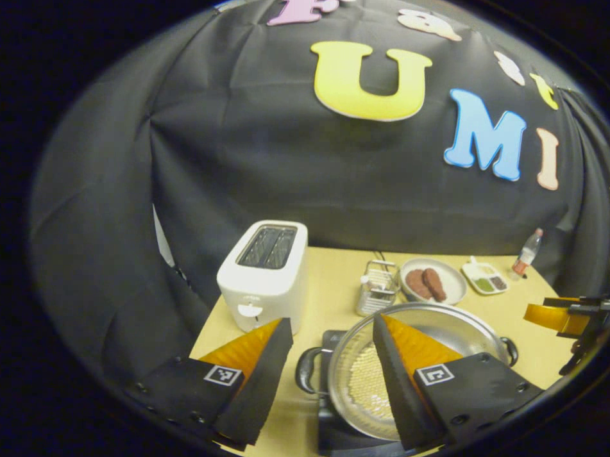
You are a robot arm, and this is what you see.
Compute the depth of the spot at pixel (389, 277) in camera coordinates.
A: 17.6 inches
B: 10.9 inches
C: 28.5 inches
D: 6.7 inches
A
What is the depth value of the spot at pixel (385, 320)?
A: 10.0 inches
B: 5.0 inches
B
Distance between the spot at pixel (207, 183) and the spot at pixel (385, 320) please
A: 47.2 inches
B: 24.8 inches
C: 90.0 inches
B
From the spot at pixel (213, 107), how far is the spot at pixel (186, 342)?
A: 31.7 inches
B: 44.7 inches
A
